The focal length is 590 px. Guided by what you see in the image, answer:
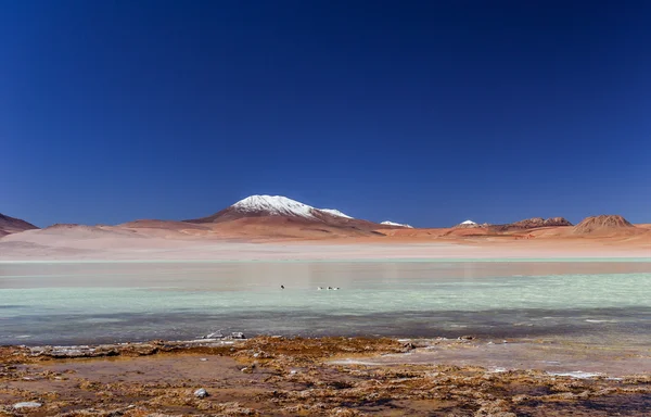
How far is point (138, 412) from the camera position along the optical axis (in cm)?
465

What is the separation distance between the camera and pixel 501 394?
5129 millimetres

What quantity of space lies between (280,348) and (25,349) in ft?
10.5

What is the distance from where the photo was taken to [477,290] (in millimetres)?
15578

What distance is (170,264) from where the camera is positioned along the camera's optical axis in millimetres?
34688

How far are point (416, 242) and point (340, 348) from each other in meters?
66.2

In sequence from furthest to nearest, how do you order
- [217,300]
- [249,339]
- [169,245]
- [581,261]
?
[169,245] → [581,261] → [217,300] → [249,339]

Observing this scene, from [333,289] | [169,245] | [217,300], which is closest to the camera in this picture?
[217,300]

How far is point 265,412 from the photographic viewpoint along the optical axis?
4676 millimetres

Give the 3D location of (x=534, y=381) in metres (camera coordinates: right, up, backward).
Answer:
(1.99, -1.65, -5.57)

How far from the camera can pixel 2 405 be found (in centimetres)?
480

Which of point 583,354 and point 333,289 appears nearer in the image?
point 583,354

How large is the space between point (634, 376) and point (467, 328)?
3.47m

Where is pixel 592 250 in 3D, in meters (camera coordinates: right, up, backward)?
(24.75, -3.87, -54.22)

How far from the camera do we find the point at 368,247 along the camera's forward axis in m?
65.6

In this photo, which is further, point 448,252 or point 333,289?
point 448,252

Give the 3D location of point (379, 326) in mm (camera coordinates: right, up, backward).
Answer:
(855, -1875, -9328)

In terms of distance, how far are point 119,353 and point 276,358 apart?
1939 mm

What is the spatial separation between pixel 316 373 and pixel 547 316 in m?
5.88

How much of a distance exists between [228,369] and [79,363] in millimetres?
1761

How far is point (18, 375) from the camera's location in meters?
5.94

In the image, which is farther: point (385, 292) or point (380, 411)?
point (385, 292)

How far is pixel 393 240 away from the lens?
77062 mm
